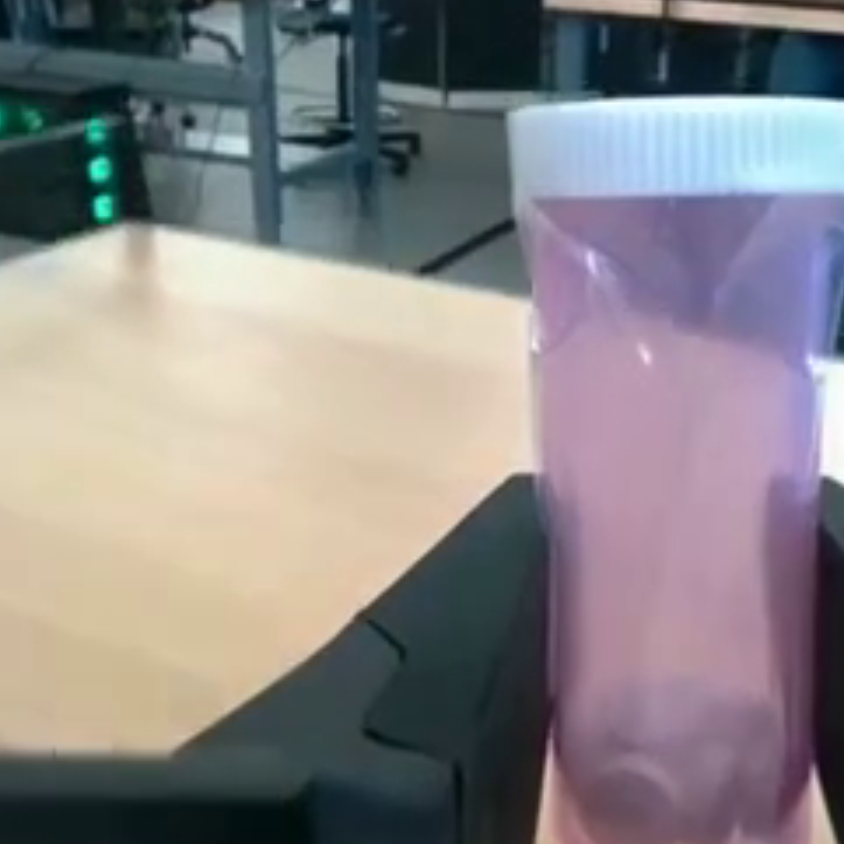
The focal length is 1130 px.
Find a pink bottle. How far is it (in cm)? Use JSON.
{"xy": [688, 204], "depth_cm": 7.9}
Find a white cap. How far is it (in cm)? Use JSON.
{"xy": [642, 145], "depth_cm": 7.9}
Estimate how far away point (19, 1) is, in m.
3.753
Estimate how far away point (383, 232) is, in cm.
380.4
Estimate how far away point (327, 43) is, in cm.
429.5
